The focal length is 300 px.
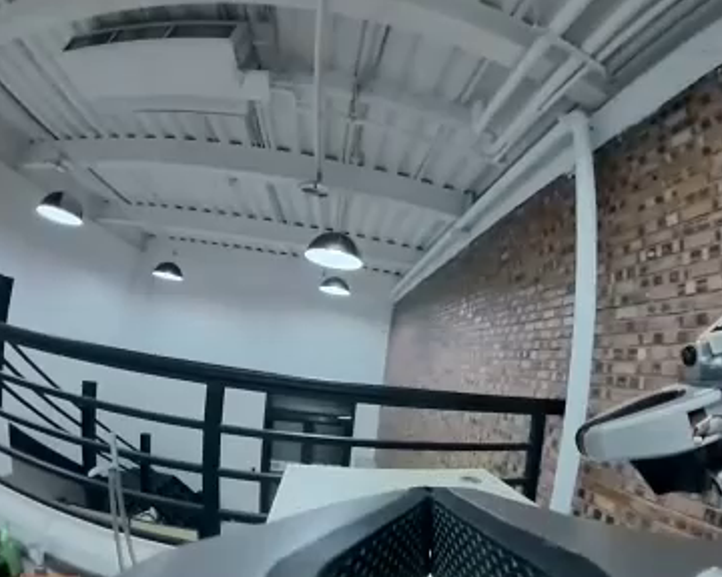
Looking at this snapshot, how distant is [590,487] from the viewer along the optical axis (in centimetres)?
88.0

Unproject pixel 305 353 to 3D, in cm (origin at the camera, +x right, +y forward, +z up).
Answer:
(-104.9, 562.4, -119.0)

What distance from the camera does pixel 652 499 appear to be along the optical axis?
591 millimetres

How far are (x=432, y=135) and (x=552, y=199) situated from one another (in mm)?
1226

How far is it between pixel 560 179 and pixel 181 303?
6.192 m

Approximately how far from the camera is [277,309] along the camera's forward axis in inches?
225.97

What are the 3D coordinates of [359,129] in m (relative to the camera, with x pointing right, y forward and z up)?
(-0.046, 2.639, 1.417)

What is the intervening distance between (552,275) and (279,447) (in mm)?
6398

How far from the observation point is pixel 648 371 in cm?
79.5

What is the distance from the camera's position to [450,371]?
275.9 cm

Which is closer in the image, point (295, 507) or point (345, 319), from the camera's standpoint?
point (295, 507)

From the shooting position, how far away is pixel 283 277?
5864 millimetres

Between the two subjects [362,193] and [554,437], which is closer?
[554,437]

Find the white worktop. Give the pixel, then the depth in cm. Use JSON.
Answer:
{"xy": [370, 481], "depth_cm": 68.3}

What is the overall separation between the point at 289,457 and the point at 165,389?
2.874 meters

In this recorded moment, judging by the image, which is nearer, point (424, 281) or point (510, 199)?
point (510, 199)

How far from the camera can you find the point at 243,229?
483.7 centimetres

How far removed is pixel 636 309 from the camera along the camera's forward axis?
922mm
